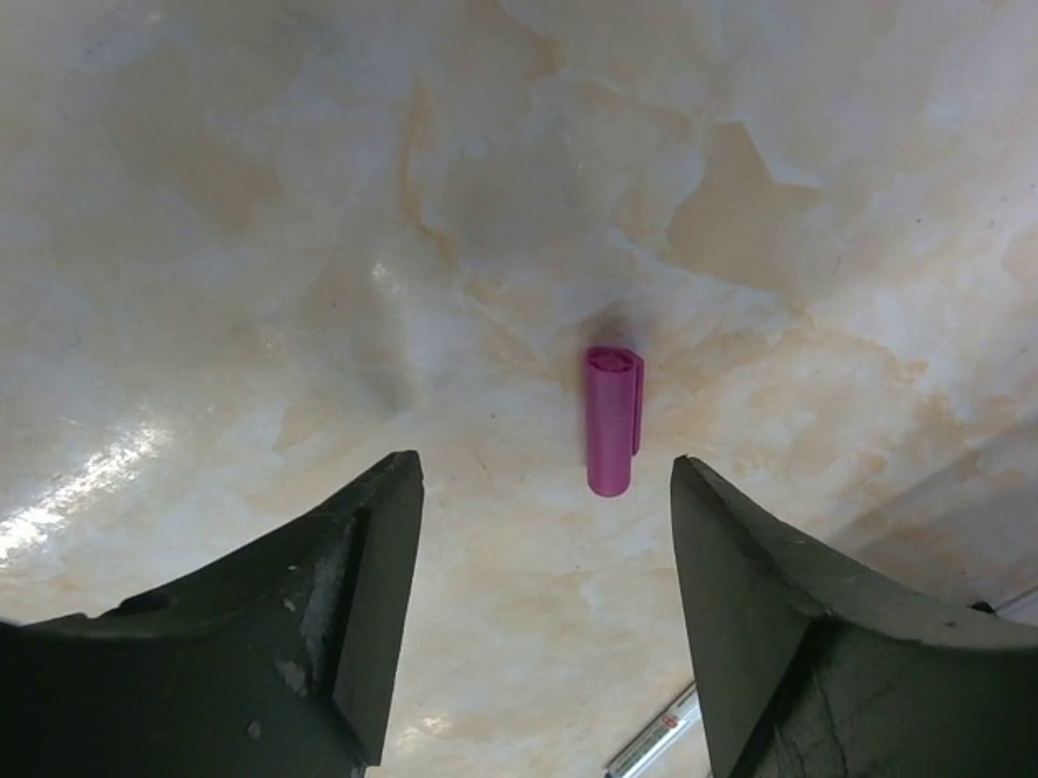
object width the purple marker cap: 13 mm
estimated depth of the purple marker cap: 160 mm
